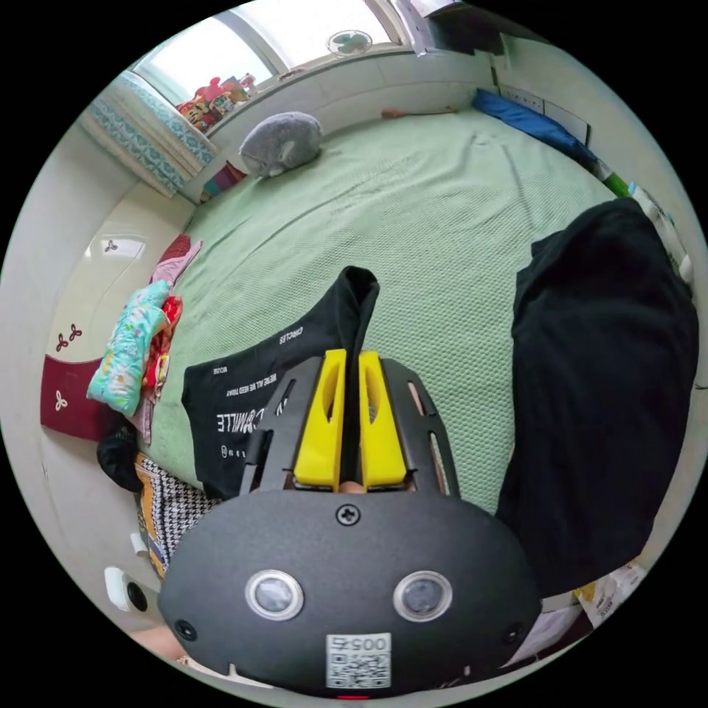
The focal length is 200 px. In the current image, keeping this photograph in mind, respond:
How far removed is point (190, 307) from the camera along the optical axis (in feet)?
2.12

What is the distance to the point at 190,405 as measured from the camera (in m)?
0.44

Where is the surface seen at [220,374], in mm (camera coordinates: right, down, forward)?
(-325, 36, 433)

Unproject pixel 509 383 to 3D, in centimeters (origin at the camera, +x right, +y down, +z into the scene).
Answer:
(21.6, 3.3, 23.8)

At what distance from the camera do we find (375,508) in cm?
4.6

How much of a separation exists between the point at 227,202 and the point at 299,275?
3.675 feet

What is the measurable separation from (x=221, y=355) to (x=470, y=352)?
55.2 cm

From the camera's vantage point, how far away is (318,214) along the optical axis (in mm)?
499

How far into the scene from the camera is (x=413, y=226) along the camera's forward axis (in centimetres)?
36.4

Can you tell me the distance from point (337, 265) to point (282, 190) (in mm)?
647

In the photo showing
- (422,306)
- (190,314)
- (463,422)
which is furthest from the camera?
(190,314)

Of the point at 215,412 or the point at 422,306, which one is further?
the point at 215,412

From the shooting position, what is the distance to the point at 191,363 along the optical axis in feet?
1.72

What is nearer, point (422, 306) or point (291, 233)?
point (422, 306)

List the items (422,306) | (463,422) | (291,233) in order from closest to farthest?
1. (463,422)
2. (422,306)
3. (291,233)

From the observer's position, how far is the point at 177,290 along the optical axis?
769mm

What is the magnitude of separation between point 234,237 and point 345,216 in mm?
526

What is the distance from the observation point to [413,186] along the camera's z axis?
0.40m

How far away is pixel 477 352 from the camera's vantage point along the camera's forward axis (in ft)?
0.87

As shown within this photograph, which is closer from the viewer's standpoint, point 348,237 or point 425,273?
point 425,273

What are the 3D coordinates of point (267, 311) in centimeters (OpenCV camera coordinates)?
(-20.6, -11.1, 44.7)

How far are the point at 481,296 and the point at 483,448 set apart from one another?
225 mm

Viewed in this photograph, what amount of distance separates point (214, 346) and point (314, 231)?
0.41 meters
